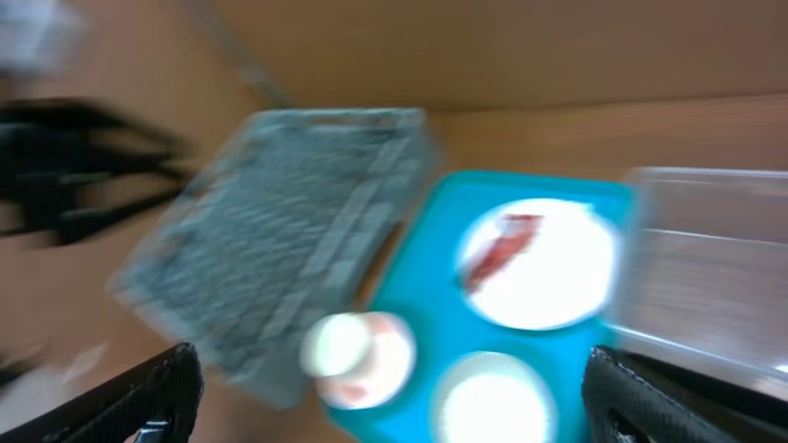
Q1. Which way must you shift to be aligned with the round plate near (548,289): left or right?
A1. Right

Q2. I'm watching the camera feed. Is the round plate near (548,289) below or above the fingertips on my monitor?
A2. Above

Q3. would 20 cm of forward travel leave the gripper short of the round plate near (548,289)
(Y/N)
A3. Y

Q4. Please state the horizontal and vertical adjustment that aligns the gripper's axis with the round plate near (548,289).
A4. Right: 18.8 cm, down: 20.5 cm

